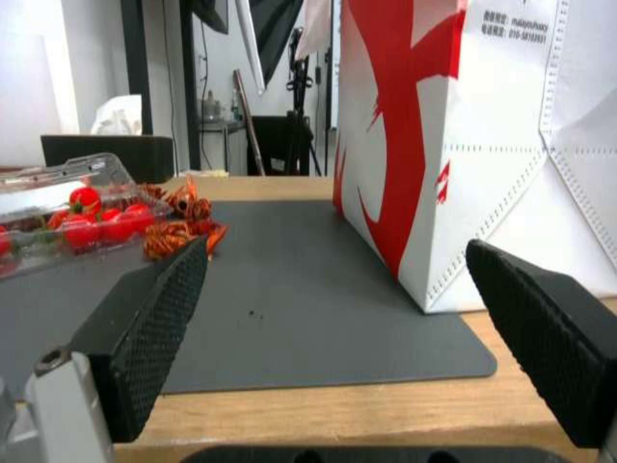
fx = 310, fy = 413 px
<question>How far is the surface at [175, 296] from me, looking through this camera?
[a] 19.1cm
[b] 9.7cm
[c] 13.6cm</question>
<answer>b</answer>
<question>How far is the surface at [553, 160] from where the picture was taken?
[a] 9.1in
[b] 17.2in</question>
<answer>a</answer>
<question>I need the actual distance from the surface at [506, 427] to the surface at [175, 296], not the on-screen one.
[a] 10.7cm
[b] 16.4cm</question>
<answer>b</answer>
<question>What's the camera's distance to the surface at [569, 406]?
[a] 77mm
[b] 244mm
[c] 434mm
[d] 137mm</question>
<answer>a</answer>
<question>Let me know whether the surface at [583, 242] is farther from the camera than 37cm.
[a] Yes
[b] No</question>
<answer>b</answer>
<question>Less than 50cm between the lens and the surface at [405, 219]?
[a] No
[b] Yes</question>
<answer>b</answer>
